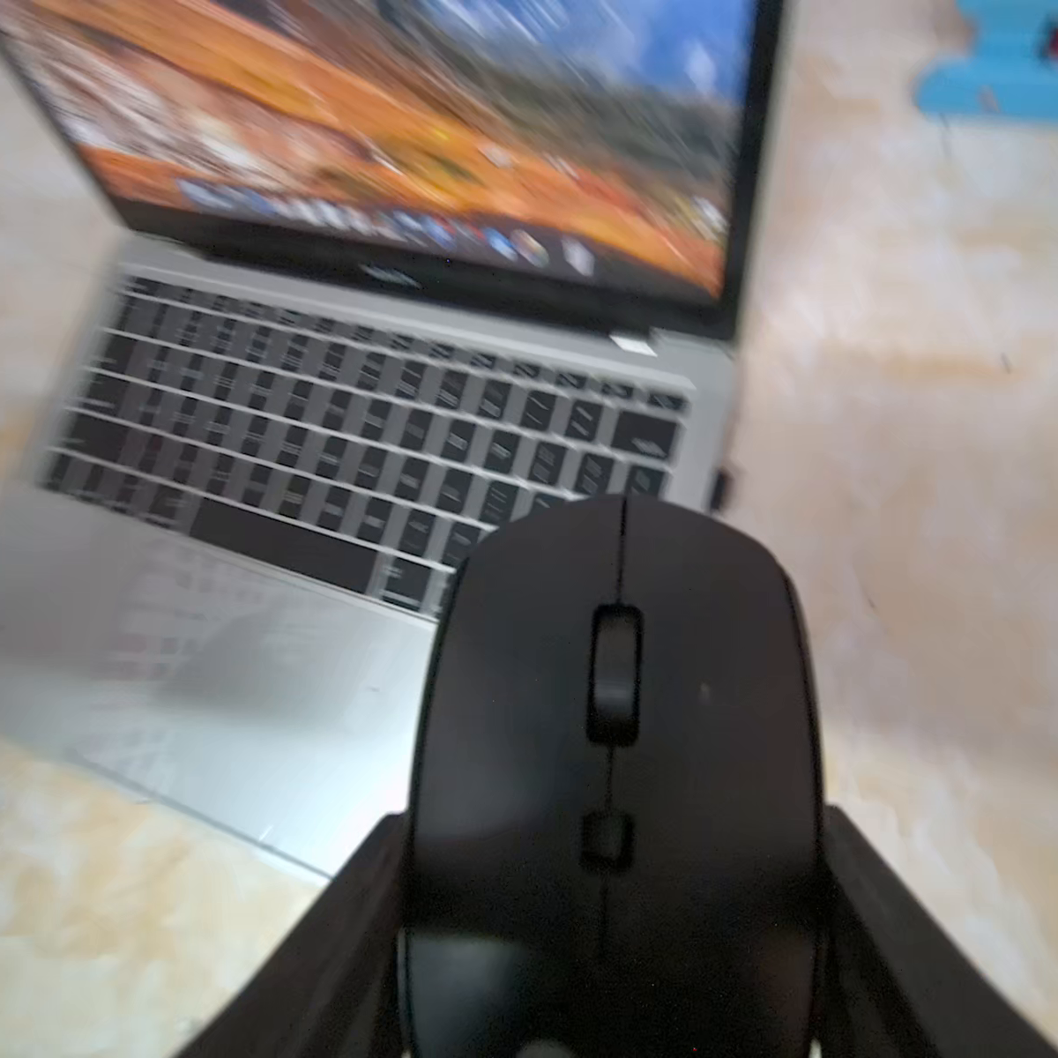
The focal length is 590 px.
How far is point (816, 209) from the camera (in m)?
0.245
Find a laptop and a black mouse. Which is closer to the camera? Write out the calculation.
Laptop: pixel (413, 314), depth ≈ 25.7 cm
Black mouse: pixel (612, 872), depth ≈ 7.9 cm
Depths: 7.9 < 25.7
Closer to the camera: black mouse
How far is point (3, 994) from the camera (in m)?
0.231
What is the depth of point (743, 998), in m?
0.075
